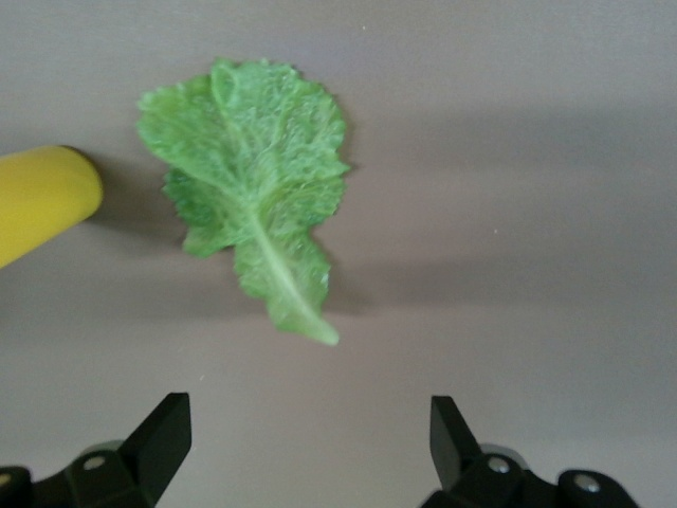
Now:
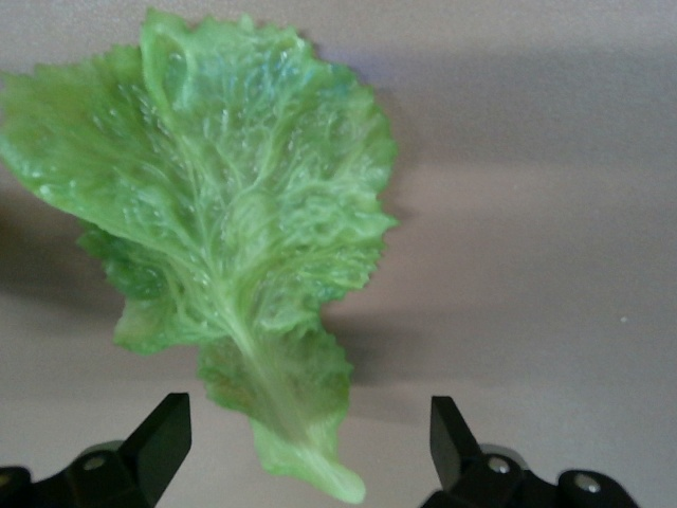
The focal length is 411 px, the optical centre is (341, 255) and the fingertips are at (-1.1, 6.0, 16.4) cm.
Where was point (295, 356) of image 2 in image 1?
[293, 257]
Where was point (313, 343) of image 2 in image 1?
[304, 250]
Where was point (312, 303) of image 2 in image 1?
[303, 223]
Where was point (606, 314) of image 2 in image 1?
[484, 228]
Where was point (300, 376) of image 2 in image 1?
[296, 267]
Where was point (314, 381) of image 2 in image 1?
[305, 272]
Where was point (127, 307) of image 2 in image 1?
[189, 232]
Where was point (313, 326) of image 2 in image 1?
[304, 239]
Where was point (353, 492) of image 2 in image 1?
[331, 336]
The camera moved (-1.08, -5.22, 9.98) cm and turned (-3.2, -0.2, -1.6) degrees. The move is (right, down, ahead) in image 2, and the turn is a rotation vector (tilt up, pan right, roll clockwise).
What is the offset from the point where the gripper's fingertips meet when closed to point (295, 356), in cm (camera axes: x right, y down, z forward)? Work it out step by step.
Same point in image 1: (293, 257)
Lens distortion: small
With the camera's turn undone = (293, 257) rotated by (3.2, 0.2, 1.6) degrees = (295, 233)
Disparity in y = 233 − 356 = -123 px
Pixels from centre = 233 − 255 = -22 px
Depth = (focal length × move down − pixels from centre × move ahead) / disparity = (411 × (-5.22) − (-22) × 9.98) / (-123) = (-2145.42 − (-219.56)) / (-123) = -1925.86 / (-123) = 15.7 cm
Right of the camera = (x − centre x) × depth / focal length = (295 − 341) × 15.7 / 411 = -1.8 cm
Down from the camera = (y − centre y) × depth / focal length = (356 − 255) × 15.7 / 411 = 3.9 cm
From the fingertips = (right, down, depth) − fingertips = (-1.8, 3.9, 15.7) − (-1.1, 6.0, 16.4) = (-0.7, -2.1, -0.7) cm
Between the fingers? no
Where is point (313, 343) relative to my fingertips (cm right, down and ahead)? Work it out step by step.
Same point in image 1: (304, 250)
Lens distortion: small
With the camera's turn undone = (304, 250) rotated by (3.2, 0.2, 1.6) degrees = (306, 226)
Disparity in y = 226 − 343 = -117 px
Pixels from centre = 226 − 255 = -29 px
Depth = (focal length × move down − pixels from centre × move ahead) / disparity = (411 × (-5.22) − (-29) × 9.98) / (-117) = (-2145.42 − (-289.42)) / (-117) = -1856 / (-117) = 15.9 cm
Right of the camera = (x − centre x) × depth / focal length = (313 − 341) × 15.9 / 411 = -1.1 cm
Down from the camera = (y − centre y) × depth / focal length = (343 − 255) × 15.9 / 411 = 3.4 cm
From the fingertips = (right, down, depth) − fingertips = (-1.1, 3.4, 15.9) − (-1.1, 6.0, 16.4) = (0.0, -2.6, -0.5) cm
Between the fingers? no
